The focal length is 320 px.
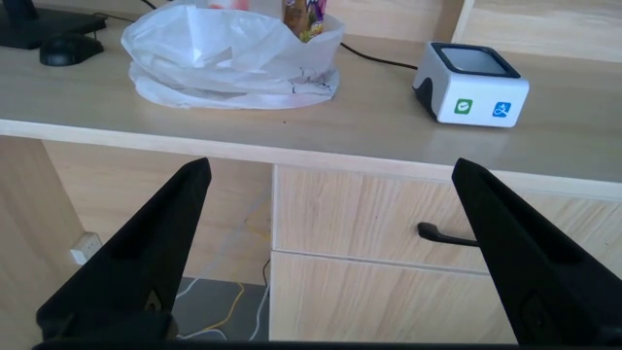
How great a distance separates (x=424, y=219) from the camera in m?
0.348

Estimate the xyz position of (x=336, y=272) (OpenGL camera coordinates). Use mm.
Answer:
(31, -116, -416)

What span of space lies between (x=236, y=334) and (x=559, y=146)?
107.0cm

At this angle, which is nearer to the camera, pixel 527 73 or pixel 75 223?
pixel 527 73

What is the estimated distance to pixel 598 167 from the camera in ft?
1.062

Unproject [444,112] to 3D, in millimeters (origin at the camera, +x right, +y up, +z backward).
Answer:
(150, 81, -361)

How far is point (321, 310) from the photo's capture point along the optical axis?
471mm

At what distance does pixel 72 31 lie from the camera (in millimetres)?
524

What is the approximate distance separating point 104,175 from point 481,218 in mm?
1111

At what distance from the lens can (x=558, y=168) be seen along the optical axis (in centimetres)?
31.4

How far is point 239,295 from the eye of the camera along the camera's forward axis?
3.864 ft

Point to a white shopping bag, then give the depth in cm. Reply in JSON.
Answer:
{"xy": [228, 53], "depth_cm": 27.0}

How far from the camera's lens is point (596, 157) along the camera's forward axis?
0.344 m

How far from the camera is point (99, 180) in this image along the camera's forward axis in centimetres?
98.4

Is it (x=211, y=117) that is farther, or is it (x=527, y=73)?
(x=527, y=73)

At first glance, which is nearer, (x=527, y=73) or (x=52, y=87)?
(x=52, y=87)

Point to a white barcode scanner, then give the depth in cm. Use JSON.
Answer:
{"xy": [470, 83], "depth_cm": 34.6}

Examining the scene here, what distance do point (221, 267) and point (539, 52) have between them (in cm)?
115.9

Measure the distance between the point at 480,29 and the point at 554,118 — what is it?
357mm
